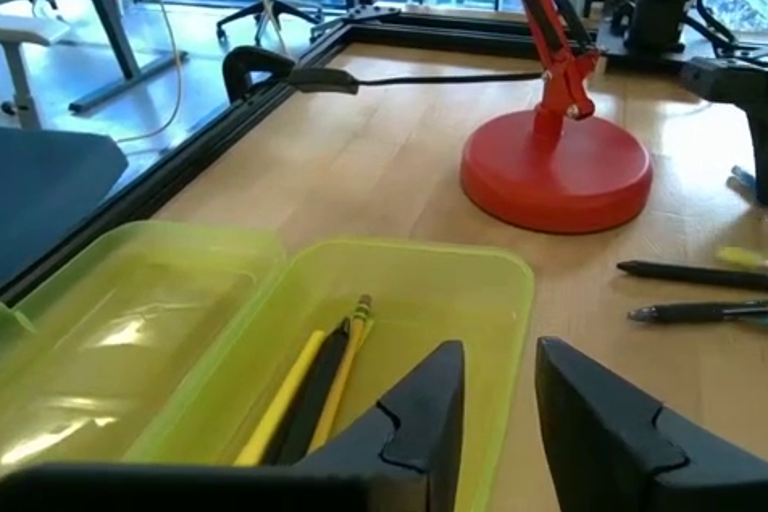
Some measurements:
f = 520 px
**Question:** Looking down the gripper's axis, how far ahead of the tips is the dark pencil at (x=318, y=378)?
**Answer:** About 13.8 centimeters

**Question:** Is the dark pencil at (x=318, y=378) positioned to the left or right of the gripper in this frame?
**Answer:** Left

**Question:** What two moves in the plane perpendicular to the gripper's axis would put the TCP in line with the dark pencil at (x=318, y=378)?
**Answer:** Left: 7.1 centimeters / down: 8.9 centimeters

